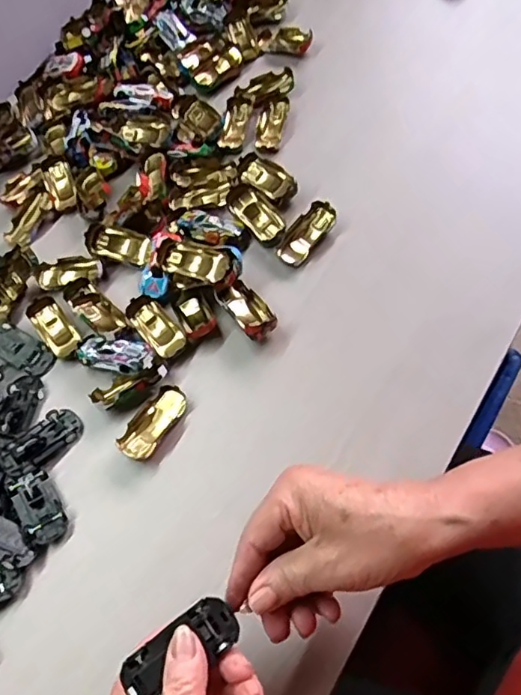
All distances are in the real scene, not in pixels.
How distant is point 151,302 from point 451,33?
1.456 ft

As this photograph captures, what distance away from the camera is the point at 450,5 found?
614 millimetres

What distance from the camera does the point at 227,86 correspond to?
0.611 meters

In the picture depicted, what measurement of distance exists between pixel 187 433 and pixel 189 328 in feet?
0.297

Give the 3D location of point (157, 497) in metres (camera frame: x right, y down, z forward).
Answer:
(-0.079, 0.115, 0.429)

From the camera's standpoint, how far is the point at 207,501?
43.0 cm

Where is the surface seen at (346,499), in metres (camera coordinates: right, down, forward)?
(0.044, 0.078, 0.286)

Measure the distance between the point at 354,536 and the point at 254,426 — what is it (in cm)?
17.4

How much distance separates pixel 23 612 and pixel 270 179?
0.411 meters

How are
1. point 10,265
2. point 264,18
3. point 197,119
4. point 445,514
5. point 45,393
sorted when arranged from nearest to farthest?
point 445,514, point 45,393, point 10,265, point 197,119, point 264,18

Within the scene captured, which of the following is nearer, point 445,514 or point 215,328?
point 445,514

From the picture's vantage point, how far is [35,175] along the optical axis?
1.887 ft

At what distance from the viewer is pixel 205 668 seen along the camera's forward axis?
28.8 cm

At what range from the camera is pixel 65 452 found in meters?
0.446

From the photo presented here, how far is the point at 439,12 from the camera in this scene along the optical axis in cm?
61.2

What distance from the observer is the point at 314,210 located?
50.2cm

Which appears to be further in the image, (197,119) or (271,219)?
(197,119)

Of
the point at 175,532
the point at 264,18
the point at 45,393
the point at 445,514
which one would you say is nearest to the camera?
the point at 445,514

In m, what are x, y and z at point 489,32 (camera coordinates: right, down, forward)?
(0.246, -0.338, 0.599)

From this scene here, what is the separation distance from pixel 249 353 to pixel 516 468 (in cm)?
22.9

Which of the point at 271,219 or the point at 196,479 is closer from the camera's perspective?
the point at 196,479

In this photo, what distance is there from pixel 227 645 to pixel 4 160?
506mm

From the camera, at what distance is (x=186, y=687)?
27.5cm
